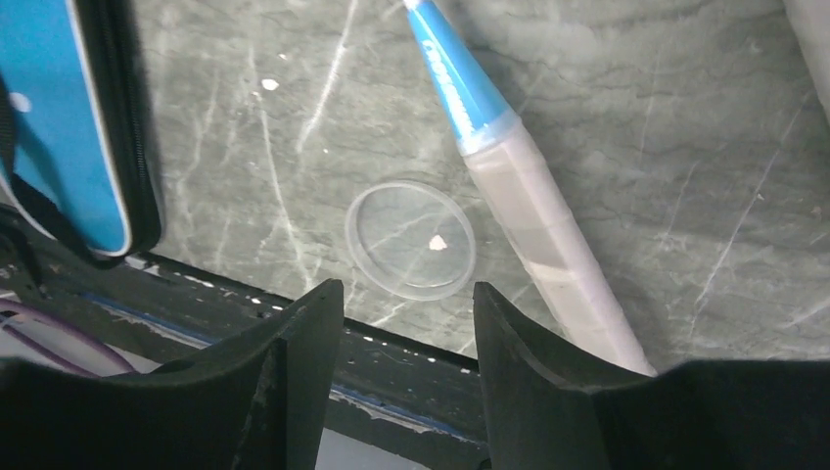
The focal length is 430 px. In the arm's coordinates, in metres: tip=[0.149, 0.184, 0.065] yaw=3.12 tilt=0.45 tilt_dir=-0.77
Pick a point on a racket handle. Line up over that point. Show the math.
Racket handle: at (548, 246)
Where the gripper would land: (451, 212)
Error right in the picture ≈ 0.044 m
Error up in the picture ≈ 0.005 m, ignoring height (the point only appears below the landing spot because of the viewpoint)
Picture right, in the arm's axes = (cos(yaw), sin(yaw)) = (cos(3.12), sin(3.12)) = (-1.000, 0.022)
Picture up, in the arm's axes = (-sin(yaw), cos(yaw)) = (-0.022, -1.000)
Move = error right × picture right + error up × picture up = 0.044 × (-1.000, 0.022) + 0.005 × (-0.022, -1.000) = (-0.044, -0.004) m
Target = tip + move = (0.149, 0.184) + (-0.044, -0.004) = (0.105, 0.180) m
Distance to move = √((-0.044)² + (-0.004)²) = 0.044 m
Lined up to begin with (within 0.02 m)? 0.044 ≥ 0.02, so no
